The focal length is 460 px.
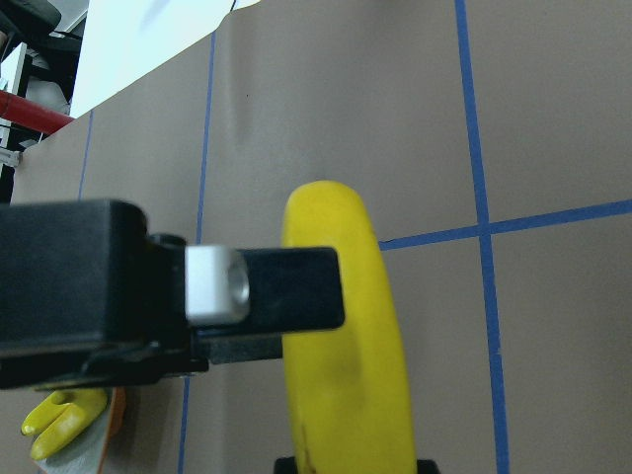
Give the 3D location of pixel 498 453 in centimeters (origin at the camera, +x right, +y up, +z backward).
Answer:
(14.1, -17.0, -35.3)

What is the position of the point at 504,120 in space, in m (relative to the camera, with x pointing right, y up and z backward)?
(0.167, 0.102, -0.406)

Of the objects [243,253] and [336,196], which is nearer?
[243,253]

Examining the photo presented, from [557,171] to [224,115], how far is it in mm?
464

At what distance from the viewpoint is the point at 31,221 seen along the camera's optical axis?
7.6cm

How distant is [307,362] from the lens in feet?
0.423

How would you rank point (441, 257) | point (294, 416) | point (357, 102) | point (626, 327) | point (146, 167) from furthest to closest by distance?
point (146, 167)
point (357, 102)
point (441, 257)
point (626, 327)
point (294, 416)

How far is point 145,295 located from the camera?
0.081 metres

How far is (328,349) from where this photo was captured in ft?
0.423

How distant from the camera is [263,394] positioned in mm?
514

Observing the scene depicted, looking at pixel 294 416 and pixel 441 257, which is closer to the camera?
pixel 294 416

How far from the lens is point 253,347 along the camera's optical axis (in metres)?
0.148

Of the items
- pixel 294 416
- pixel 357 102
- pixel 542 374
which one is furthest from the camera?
pixel 357 102

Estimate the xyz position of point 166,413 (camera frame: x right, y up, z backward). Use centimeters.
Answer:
(-20.2, -24.0, -61.3)

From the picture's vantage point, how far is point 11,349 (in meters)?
0.072

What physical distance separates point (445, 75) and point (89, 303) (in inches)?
17.56

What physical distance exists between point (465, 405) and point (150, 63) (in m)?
1.031

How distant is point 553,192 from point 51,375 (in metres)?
0.373

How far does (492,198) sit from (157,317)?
367 millimetres

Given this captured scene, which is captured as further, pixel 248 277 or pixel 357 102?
pixel 357 102

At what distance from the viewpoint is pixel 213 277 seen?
8.8 cm

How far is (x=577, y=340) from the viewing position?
0.337 meters

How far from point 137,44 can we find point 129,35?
7.1 centimetres
